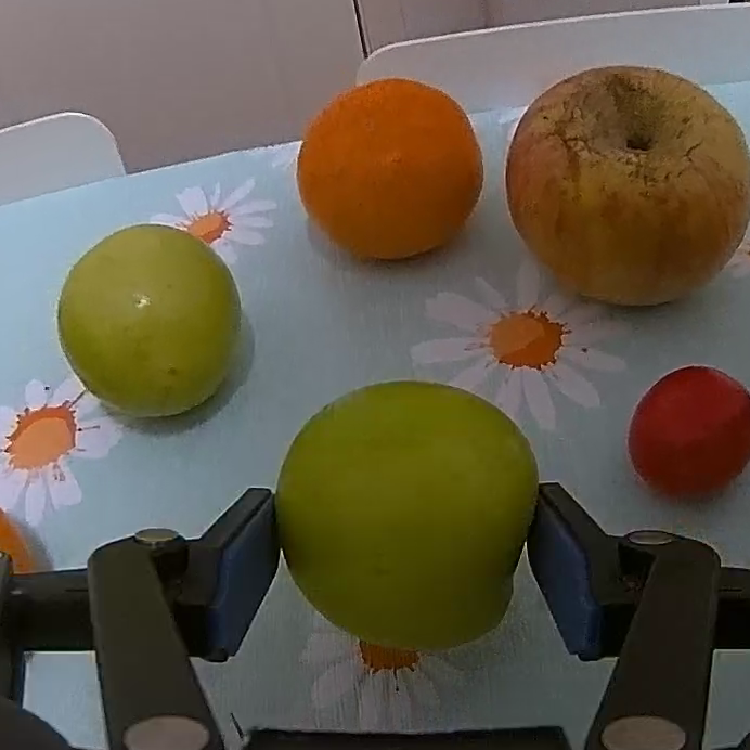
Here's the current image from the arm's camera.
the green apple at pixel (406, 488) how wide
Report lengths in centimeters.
Close to 4.4 centimeters.
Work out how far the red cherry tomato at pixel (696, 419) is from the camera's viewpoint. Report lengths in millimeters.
The camera is 182 millimeters from the red cherry tomato at pixel (696, 419).
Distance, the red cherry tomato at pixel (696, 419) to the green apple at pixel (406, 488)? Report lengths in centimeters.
Just about 8.5 centimeters.
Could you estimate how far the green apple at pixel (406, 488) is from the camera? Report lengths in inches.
It's about 5.1 inches away.
